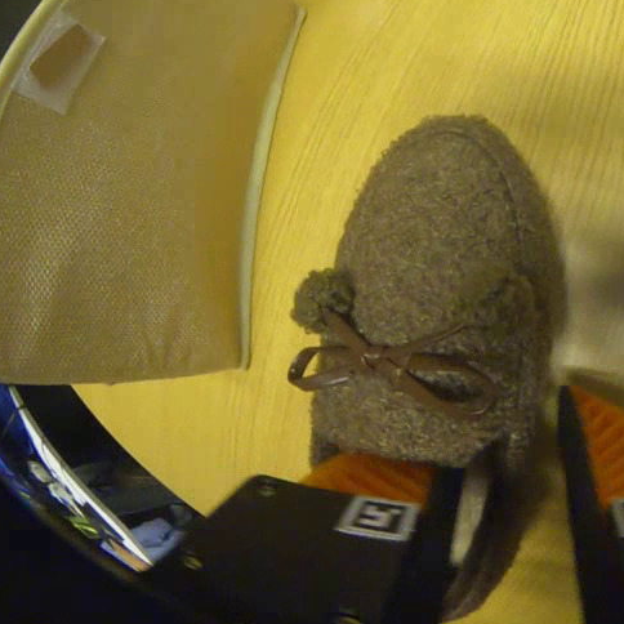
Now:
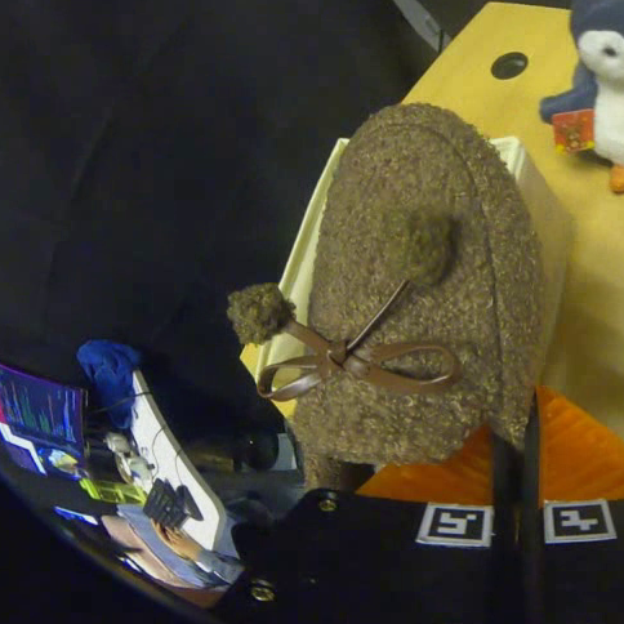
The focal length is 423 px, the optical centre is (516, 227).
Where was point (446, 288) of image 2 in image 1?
moved
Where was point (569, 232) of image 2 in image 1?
[295, 21]
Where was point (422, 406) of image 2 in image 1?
moved
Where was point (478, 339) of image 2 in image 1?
moved
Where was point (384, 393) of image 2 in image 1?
moved
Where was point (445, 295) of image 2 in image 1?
moved
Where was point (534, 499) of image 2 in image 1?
on the gripper
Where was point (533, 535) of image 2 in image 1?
on the gripper
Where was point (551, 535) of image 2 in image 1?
on the gripper
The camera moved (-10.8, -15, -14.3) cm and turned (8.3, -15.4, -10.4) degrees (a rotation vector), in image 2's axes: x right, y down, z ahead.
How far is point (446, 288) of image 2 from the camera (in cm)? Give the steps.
Match in image 1: it moved, so can't triangulate
Depth ≈ 12.3 cm
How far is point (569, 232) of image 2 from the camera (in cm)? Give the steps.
Match in image 1: (295, 21)
Lens distortion: too large to triangulate
Depth ≈ 42.3 cm
